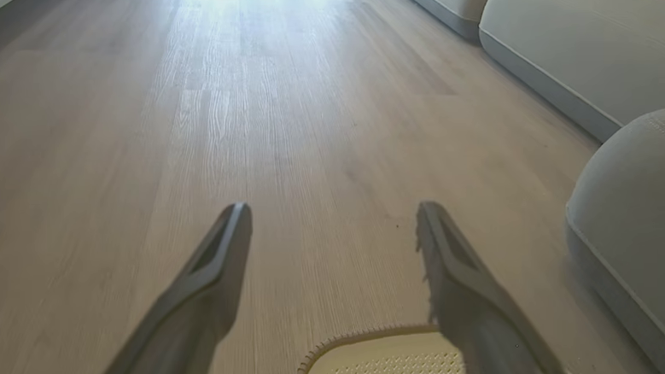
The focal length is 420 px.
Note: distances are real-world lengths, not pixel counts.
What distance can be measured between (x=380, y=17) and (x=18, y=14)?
1551mm

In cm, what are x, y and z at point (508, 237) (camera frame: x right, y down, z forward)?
(36.1, 10.4, 85.4)

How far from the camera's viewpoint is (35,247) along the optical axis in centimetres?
73.2

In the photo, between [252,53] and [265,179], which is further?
[252,53]

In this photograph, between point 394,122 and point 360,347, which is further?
point 394,122

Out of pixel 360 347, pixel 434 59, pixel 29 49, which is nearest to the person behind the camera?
pixel 360 347

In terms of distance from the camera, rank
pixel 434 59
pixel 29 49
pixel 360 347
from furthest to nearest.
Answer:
pixel 434 59 > pixel 29 49 > pixel 360 347

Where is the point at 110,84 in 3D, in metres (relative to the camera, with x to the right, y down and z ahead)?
(-0.655, -0.302, 1.223)

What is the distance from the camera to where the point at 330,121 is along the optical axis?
1.18 meters

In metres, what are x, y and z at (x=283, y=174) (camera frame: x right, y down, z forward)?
(-0.114, -0.030, 0.965)

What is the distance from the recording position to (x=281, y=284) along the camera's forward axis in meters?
0.72

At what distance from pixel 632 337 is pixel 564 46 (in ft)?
2.95

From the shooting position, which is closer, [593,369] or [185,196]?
[593,369]

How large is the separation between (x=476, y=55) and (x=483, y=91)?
0.39 metres

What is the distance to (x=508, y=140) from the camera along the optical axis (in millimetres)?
1178

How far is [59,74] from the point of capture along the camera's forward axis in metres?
1.24

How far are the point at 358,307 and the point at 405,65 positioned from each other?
1.13 metres

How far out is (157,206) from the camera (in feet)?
2.77

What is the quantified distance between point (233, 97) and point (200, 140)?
0.25 meters

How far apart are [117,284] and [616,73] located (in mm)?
1249

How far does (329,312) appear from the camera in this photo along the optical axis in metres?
0.69

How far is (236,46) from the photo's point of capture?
5.121 feet

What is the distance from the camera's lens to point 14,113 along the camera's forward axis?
1051 mm
